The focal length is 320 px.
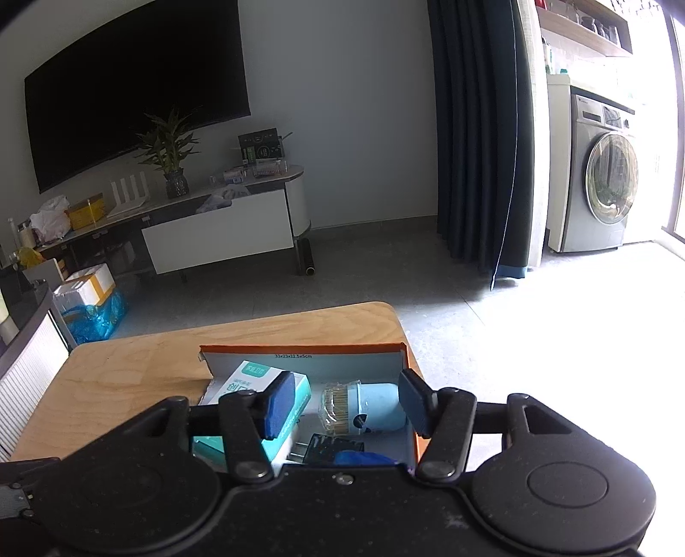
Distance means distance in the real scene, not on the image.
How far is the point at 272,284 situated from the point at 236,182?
1.527 ft

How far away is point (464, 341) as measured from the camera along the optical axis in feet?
3.067

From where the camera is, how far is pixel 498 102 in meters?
0.834

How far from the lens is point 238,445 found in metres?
0.064

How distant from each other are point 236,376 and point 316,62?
1481 mm

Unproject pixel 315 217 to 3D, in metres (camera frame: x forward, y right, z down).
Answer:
(1.611, -0.148, -0.430)

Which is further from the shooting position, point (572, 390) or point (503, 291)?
point (503, 291)

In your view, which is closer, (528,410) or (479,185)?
(528,410)

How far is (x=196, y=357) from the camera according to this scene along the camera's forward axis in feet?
1.303

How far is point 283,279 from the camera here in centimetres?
139.1

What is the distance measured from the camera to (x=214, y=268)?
155.9 cm

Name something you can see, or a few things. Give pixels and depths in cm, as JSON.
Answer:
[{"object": "bandage box", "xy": [244, 381], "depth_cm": 27.0}, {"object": "TV cabinet", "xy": [214, 232], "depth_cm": 112.8}, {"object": "dark curtain", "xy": [475, 129], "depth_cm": 100.8}, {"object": "jar", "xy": [364, 407], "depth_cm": 25.3}, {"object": "washing machine", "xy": [600, 176], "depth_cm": 111.7}]

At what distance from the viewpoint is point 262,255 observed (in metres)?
1.612

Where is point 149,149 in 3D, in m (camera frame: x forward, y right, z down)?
(1.155, -0.902, -0.698)

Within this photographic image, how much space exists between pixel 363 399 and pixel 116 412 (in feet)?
1.039

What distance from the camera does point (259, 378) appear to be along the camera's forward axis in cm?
27.2

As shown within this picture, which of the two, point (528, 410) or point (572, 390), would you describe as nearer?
point (528, 410)

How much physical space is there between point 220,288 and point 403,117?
119.1cm
